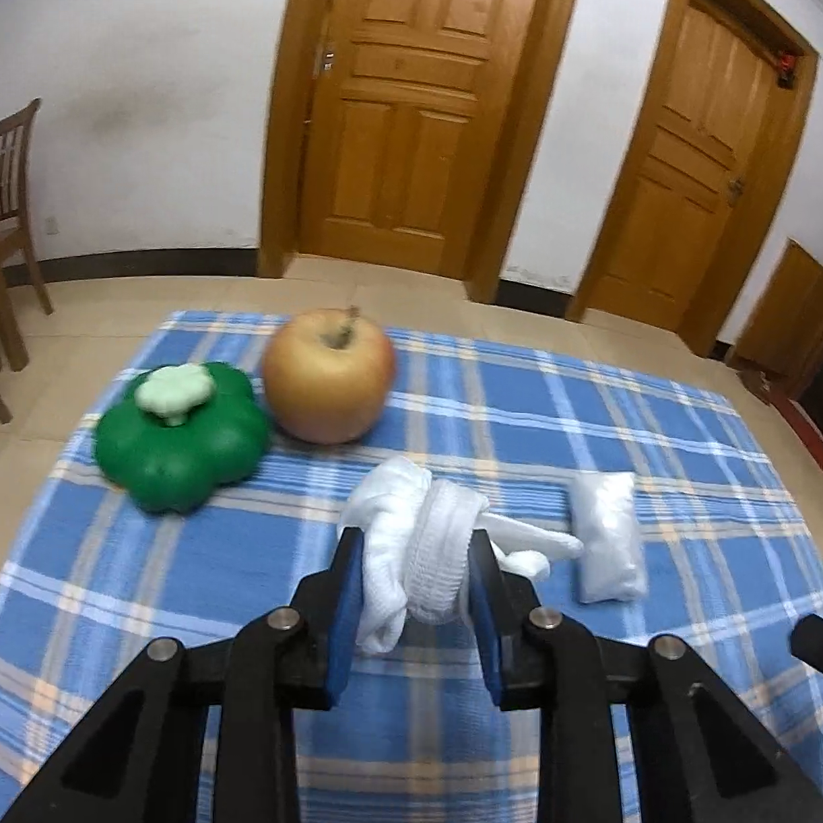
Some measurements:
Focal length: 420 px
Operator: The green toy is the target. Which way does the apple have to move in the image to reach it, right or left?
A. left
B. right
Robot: A
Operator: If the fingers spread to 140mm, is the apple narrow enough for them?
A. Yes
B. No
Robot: A
